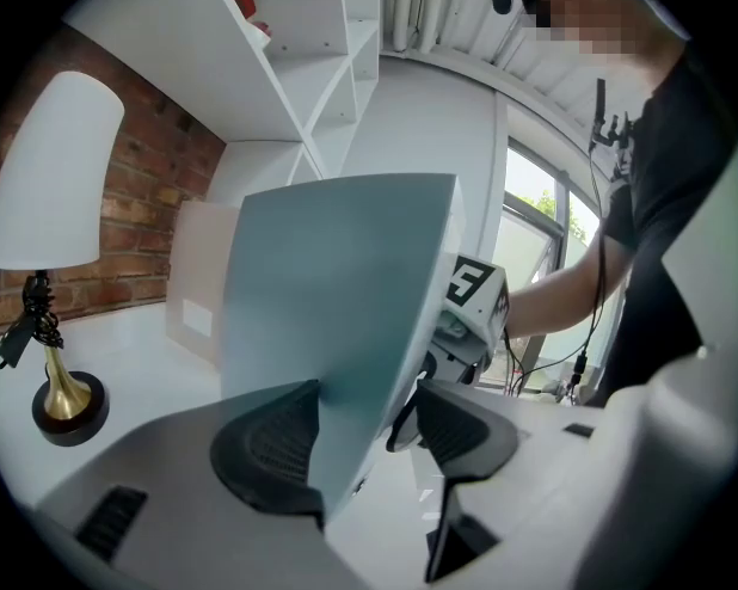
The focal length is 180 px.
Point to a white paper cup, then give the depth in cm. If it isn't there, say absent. absent
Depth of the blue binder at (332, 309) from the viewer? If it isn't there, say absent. Roughly 9.3 centimeters from the viewpoint.
